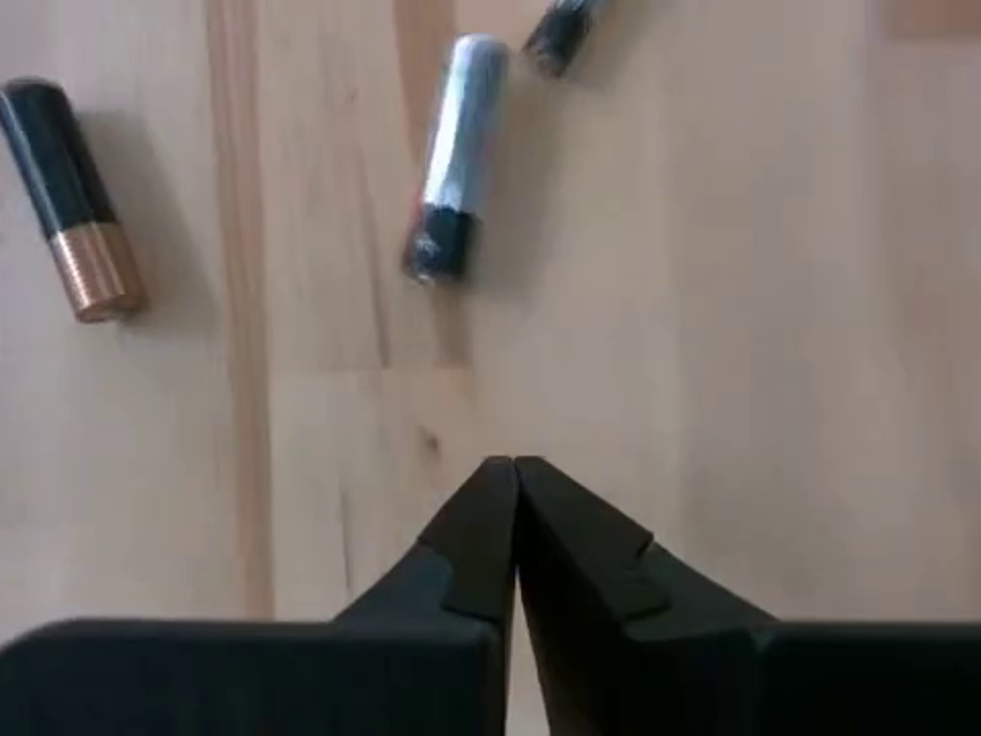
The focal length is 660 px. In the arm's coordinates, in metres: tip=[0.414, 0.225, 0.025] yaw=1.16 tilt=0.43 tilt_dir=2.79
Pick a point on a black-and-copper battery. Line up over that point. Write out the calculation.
Black-and-copper battery: at (31, 103)
Where the gripper would land: (513, 475)
Error right in the picture ≈ -0.092 m
Error up in the picture ≈ 0.072 m
Picture right, in the arm's axes = (cos(yaw), sin(yaw)) = (cos(1.16), sin(1.16)) = (0.399, 0.917)
Picture up, in the arm's axes = (-sin(yaw), cos(yaw)) = (-0.917, 0.399)
Move = error right × picture right + error up × picture up = -0.092 × (0.399, 0.917) + 0.072 × (-0.917, 0.399) = (-0.103, -0.056) m
New position = tip + move = (0.414, 0.225) + (-0.103, -0.056) = (0.311, 0.169) m
Distance to move = √((-0.103)² + (-0.056)²) = 0.117 m
Already lined up (within 0.02 m)? 0.117 ≥ 0.02, so no
